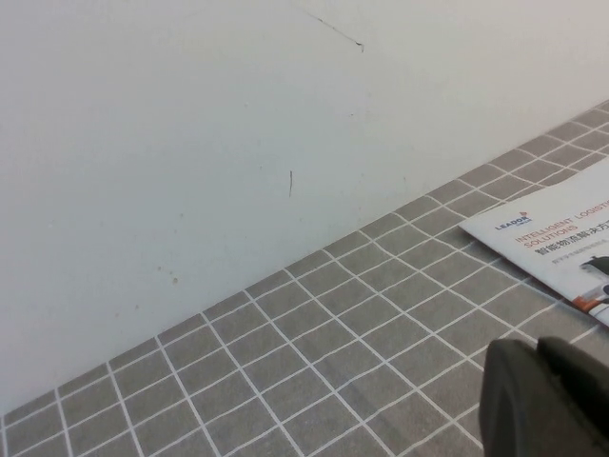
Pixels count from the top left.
farther of the spot at pixel (562, 356) and the spot at pixel (416, 327): The spot at pixel (416, 327)
camera range to the spot at pixel (78, 365): 22in
Euclidean the spot at pixel (308, 46)–the spot at pixel (416, 327): 11in
camera-nearest of the spot at pixel (374, 89) and the spot at pixel (331, 374): The spot at pixel (331, 374)
